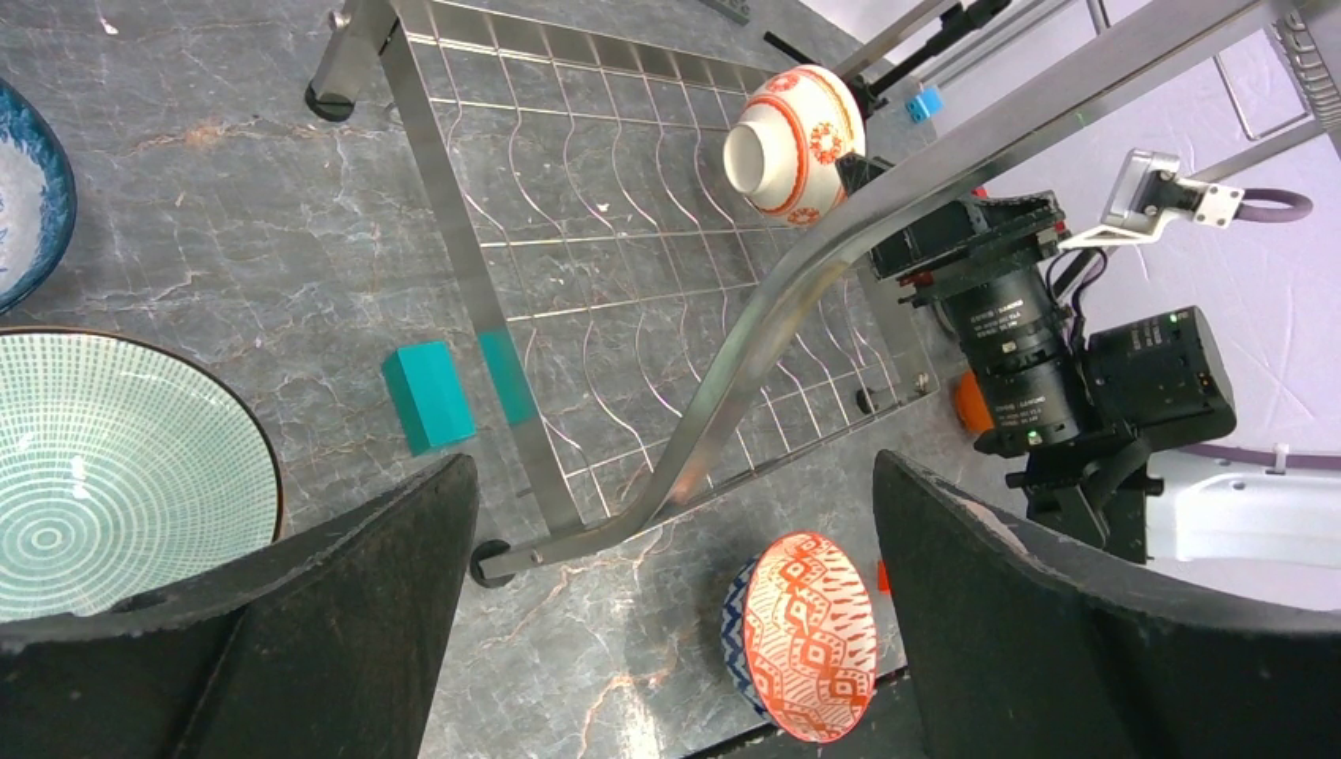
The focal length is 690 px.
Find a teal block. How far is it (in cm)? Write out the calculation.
Position in the image: (426, 391)
Opposite edges: (396, 407), (459, 384)
Span in pixels = √((459 - 396)² + (407 - 384)²) = 67 px
True span ≈ 3.1 cm
Depth = focal length × true span / span in pixels = 690 × 3.1 / 67 = 31.9 cm
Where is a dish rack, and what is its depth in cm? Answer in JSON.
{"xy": [612, 252], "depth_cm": 46.7}
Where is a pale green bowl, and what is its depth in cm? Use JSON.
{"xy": [141, 502], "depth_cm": 23.6}
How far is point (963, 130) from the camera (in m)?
0.134
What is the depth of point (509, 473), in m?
0.367
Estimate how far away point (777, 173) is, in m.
0.461
